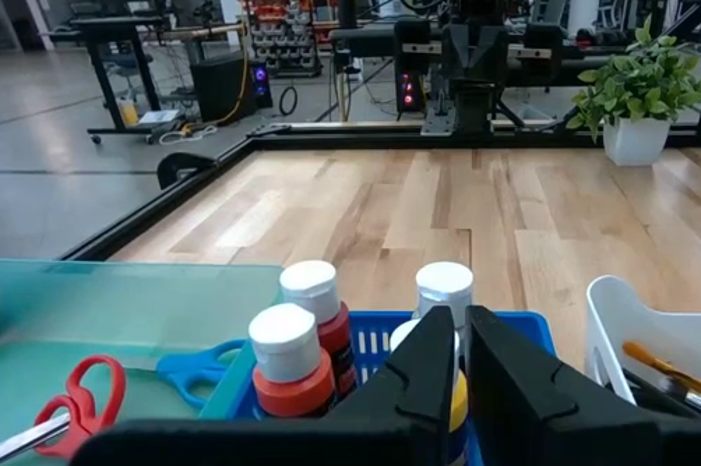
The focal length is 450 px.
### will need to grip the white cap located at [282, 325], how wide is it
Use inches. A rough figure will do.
1 in

